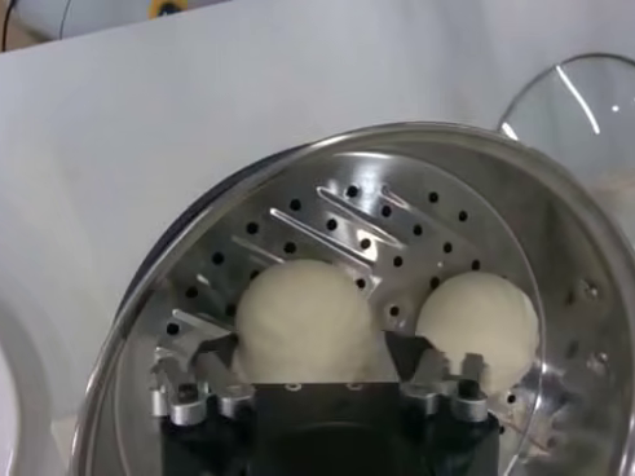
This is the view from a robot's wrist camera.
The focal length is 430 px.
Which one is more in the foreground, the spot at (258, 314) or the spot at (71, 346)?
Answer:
the spot at (258, 314)
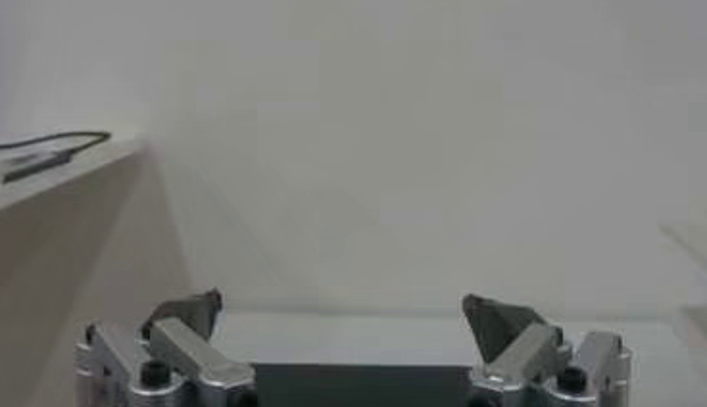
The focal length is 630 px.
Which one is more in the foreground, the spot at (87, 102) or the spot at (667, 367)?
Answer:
the spot at (667, 367)
